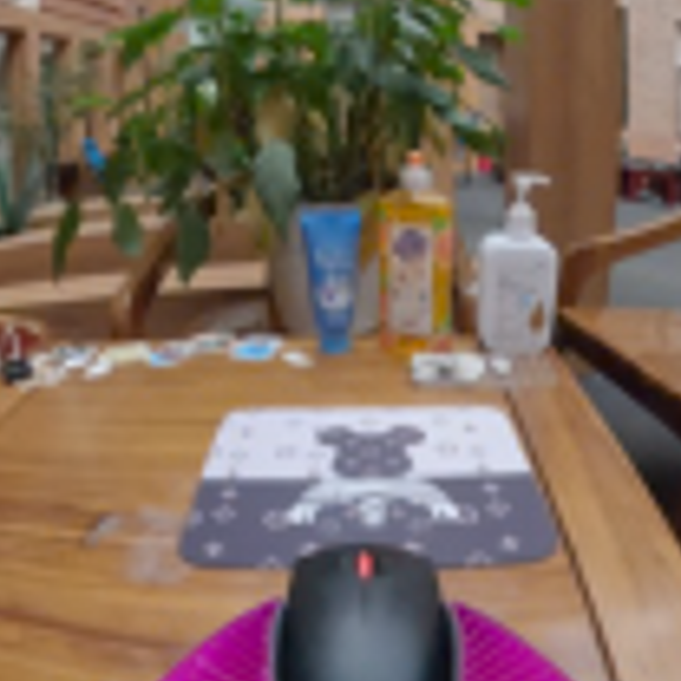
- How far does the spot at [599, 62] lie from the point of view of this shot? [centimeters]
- Roughly 144.7 centimeters.
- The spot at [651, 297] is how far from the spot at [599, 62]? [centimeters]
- About 166.7 centimeters.
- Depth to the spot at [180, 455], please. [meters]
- Estimated at 0.465 meters.
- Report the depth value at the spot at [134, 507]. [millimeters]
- Around 397 millimeters.
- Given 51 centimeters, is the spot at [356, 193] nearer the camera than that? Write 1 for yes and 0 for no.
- 0
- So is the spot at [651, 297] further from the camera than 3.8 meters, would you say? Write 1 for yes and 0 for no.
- 0
